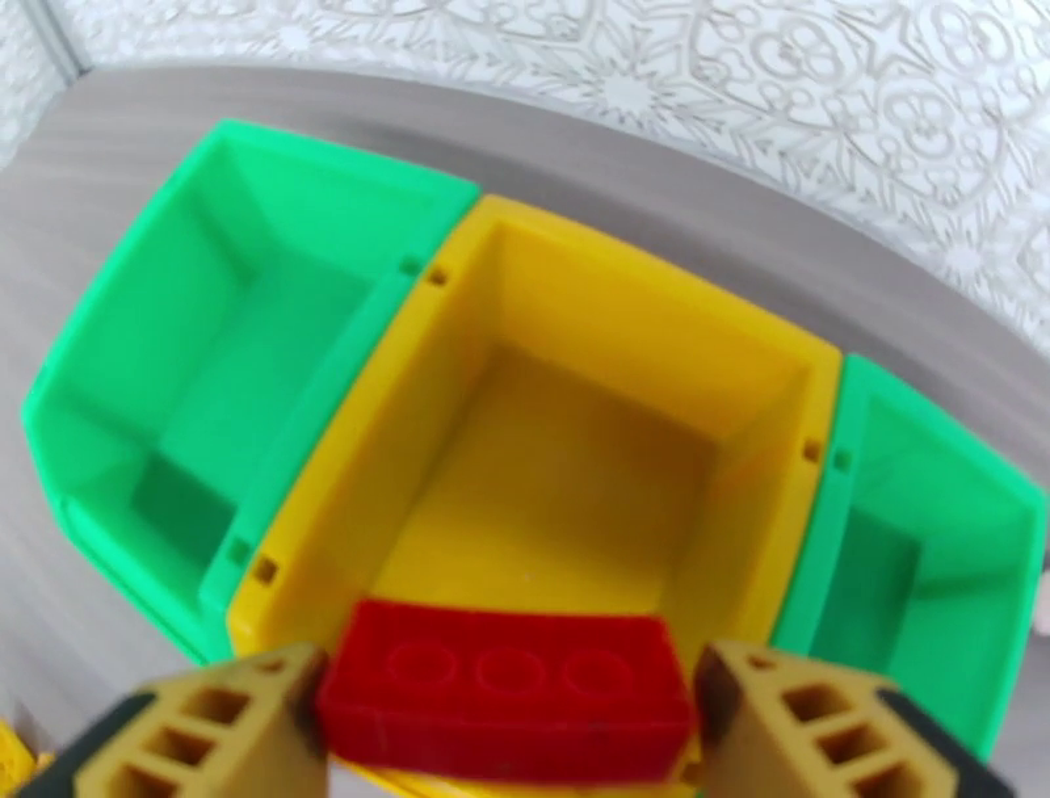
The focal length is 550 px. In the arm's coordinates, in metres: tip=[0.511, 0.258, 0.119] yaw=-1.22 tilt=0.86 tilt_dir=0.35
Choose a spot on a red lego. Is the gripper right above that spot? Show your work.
Red lego: at (505, 691)
Spot straight below the gripper: (531, 676)
Gap right in the picture: about -0.004 m
Gap up in the picture: about -0.001 m
Picture right, in the arm's axes = (cos(yaw), sin(yaw)) = (cos(-1.22), sin(-1.22)) = (0.344, -0.939)
Picture up, in the arm's axes = (-sin(yaw), cos(yaw)) = (0.939, 0.344)
Move = gap right * picture right + gap up * picture up = -0.004 * (0.344, -0.939) + (-0.001) * (0.939, 0.344) = (-0.002, 0.003) m
Goal = tip + move = (0.511, 0.258) + (-0.002, 0.003) = (0.509, 0.261) m
Length of the move = sqrt((-0.002)^2 + 0.003^2) = 0.004 m
Lined up (within 0.02 m)? 0.004 < 0.02, so yes
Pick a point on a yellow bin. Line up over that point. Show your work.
Yellow bin: at (579, 433)
Spot straight below the gripper: (531, 676)
Gap right in the picture: about 0.020 m
Gap up in the picture: about 0.080 m
Picture right, in the arm's axes = (cos(yaw), sin(yaw)) = (cos(-1.22), sin(-1.22)) = (0.344, -0.939)
Picture up, in the arm's axes = (-sin(yaw), cos(yaw)) = (0.939, 0.344)
Move = gap right * picture right + gap up * picture up = 0.020 * (0.344, -0.939) + 0.080 * (0.939, 0.344) = (0.082, 0.009) m
Goal = tip + move = (0.511, 0.258) + (0.082, 0.009) = (0.593, 0.267) m
Length of the move = sqrt(0.082^2 + 0.009^2) = 0.082 m
Lined up already (within 0.02 m)? 0.082 >= 0.02, so no
